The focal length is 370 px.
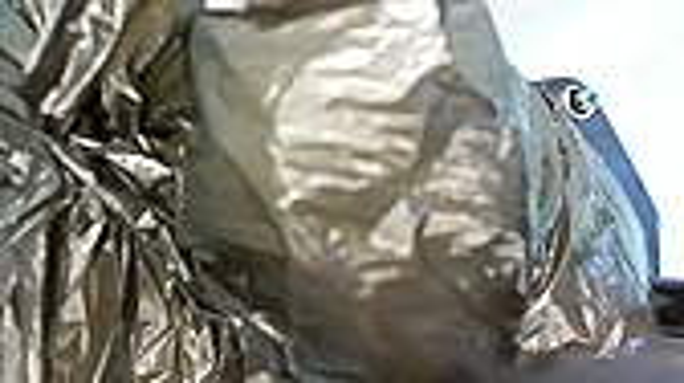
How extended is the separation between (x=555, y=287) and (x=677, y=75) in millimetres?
1310

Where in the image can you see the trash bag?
(356, 152)

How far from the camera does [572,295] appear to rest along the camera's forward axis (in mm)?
131

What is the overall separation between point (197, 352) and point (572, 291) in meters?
0.137

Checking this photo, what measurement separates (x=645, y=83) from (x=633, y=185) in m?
0.650

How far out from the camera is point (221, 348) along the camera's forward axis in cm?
13.8

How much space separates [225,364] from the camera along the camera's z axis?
0.136 m

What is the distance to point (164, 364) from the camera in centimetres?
13.4

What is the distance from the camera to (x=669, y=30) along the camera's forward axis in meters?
1.054

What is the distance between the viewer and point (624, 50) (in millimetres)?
1010

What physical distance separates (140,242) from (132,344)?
3.7cm

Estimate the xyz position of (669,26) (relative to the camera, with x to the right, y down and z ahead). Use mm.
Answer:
(939, -474, 1056)

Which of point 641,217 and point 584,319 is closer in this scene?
point 584,319

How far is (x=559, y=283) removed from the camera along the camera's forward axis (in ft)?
0.427

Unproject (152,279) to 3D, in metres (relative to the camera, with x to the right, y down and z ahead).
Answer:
(-0.070, 0.032, 0.136)

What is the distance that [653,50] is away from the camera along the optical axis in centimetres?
103.1
